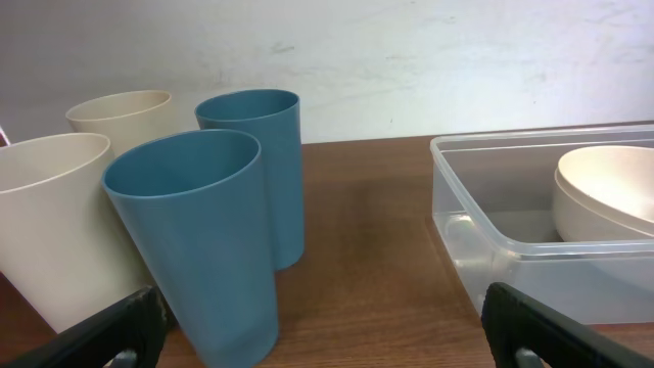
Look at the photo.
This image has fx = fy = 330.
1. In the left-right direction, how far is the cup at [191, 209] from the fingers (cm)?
Left: 7.0 centimetres.
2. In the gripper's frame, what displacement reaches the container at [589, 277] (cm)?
Right: 18.4 centimetres, down: 8.8 centimetres, forward: 10.8 centimetres.
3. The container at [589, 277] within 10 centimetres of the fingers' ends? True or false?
False.
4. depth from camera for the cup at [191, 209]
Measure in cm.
17.1 centimetres.
